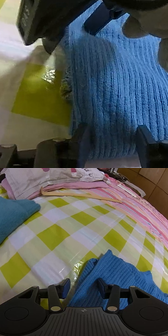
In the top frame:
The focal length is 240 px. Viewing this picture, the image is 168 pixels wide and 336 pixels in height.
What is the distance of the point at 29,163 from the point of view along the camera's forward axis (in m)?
0.096

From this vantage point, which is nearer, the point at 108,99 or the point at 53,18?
the point at 53,18

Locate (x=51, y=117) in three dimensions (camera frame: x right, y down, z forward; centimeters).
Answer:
(-2.5, 2.5, 17.9)

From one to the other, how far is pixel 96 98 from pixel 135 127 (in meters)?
0.034

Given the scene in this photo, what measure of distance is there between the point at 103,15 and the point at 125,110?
0.306ft

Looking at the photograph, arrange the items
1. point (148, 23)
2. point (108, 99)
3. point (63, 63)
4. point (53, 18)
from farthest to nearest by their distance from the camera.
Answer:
point (63, 63)
point (108, 99)
point (53, 18)
point (148, 23)

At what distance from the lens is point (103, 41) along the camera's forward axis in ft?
0.707

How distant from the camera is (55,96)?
194 mm

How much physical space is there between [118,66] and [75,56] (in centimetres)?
3.6

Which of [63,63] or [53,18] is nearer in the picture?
[53,18]

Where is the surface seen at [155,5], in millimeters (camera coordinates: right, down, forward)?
(17, -19, 54)

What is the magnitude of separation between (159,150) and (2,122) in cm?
11.1

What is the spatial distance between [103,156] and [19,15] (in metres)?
0.109

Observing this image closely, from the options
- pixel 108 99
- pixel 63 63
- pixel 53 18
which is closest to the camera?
pixel 53 18

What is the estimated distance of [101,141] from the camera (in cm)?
15.2

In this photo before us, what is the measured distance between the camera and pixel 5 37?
225 mm

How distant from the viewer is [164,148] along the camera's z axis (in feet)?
0.324

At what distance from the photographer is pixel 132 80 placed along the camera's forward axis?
18.4 centimetres

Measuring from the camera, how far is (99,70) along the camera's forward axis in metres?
0.185

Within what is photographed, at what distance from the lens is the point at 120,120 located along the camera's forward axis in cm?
16.0

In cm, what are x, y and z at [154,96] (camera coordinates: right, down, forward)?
(5.4, 1.0, 17.6)

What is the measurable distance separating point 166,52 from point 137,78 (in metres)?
0.074
